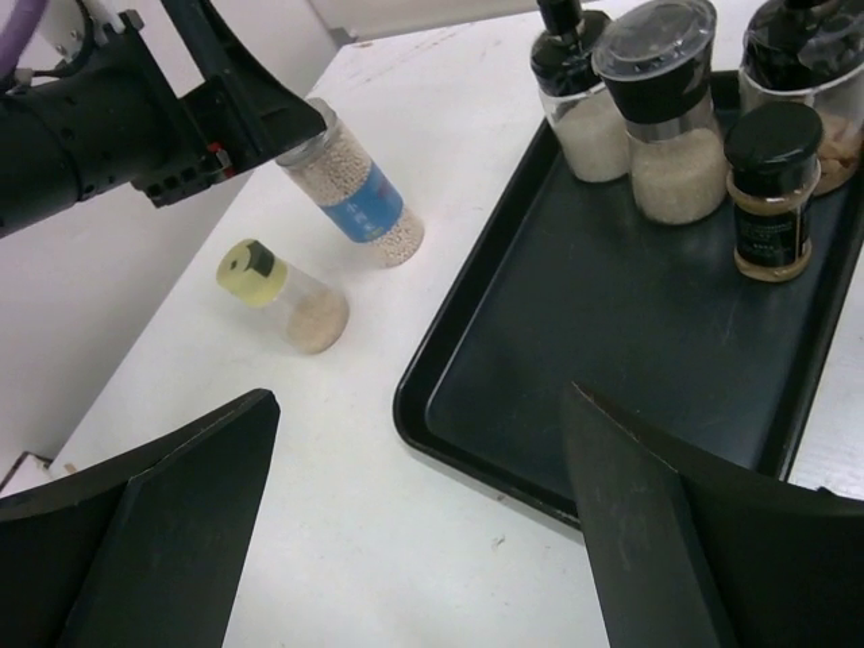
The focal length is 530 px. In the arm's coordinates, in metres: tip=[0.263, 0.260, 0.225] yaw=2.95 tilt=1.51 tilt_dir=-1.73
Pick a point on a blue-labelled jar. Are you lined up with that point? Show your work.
Blue-labelled jar: pixel (362, 200)
Spot straight below the gripper: (601, 551)
Error right in the picture ≈ -0.118 m
Error up in the picture ≈ 0.264 m
Picture right, in the arm's axes = (cos(yaw), sin(yaw)) = (cos(2.95), sin(2.95)) = (-0.982, 0.190)
Picture up, in the arm's axes = (-sin(yaw), cos(yaw)) = (-0.190, -0.982)
Move = error right × picture right + error up × picture up = -0.118 × (-0.982, 0.190) + 0.264 × (-0.190, -0.982) = (0.066, -0.282) m
New position = tip + move = (0.263, 0.260) + (0.066, -0.282) = (0.329, -0.022) m
Length of the move = √(0.066² + (-0.282)²) = 0.290 m
Lined up (within 0.02 m)? 0.290 ≥ 0.02, so no
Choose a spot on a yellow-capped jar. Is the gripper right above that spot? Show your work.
Yellow-capped jar: pixel (281, 292)
Spot straight below the gripper: (601, 551)
Error right in the picture ≈ -0.198 m
Error up in the picture ≈ 0.207 m
Picture right, in the arm's axes = (cos(yaw), sin(yaw)) = (cos(2.95), sin(2.95)) = (-0.982, 0.190)
Picture up, in the arm's axes = (-sin(yaw), cos(yaw)) = (-0.190, -0.982)
Move = error right × picture right + error up × picture up = -0.198 × (-0.982, 0.190) + 0.207 × (-0.190, -0.982) = (0.155, -0.241) m
New position = tip + move = (0.263, 0.260) + (0.155, -0.241) = (0.418, 0.019) m
Length of the move = √(0.155² + (-0.241)²) = 0.287 m
Lined up (within 0.02 m)? 0.287 ≥ 0.02, so no
